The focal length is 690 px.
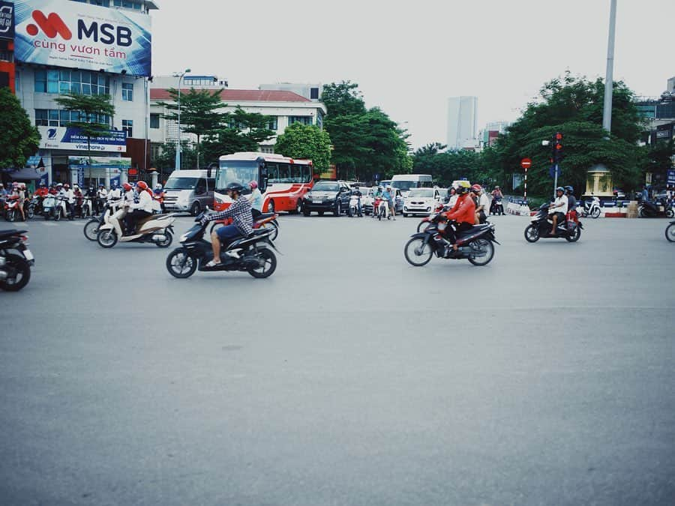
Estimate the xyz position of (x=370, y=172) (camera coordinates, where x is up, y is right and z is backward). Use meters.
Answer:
(8.41, 3.47, -71.69)

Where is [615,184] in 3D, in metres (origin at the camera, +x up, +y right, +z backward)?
(3.76, 15.14, -37.59)

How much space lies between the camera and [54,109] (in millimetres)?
50875

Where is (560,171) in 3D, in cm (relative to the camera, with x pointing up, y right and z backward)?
(454, 1240, -3834)

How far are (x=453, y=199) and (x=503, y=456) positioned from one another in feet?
49.8

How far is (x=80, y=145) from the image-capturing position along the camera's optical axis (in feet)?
162

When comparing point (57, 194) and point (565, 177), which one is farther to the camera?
point (565, 177)

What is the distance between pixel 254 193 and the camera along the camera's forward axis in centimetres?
1616

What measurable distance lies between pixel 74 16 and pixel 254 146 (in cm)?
1573

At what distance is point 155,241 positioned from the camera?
16203 mm

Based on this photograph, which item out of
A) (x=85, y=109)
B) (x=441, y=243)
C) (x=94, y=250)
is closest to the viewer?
(x=441, y=243)

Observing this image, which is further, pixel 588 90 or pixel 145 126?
pixel 145 126

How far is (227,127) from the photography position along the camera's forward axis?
52.3m

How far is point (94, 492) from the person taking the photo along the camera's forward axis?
3248mm

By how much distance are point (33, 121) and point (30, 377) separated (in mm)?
50329

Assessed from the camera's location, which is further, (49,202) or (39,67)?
(39,67)

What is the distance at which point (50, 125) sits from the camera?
50.8m

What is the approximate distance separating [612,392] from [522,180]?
47.7m

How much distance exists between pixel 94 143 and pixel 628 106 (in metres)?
35.1

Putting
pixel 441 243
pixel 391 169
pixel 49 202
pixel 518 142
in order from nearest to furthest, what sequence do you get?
pixel 441 243 → pixel 49 202 → pixel 518 142 → pixel 391 169

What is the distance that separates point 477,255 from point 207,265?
5258 millimetres

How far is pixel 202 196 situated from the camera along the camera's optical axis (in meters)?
32.8

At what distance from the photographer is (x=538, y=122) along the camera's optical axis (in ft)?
156
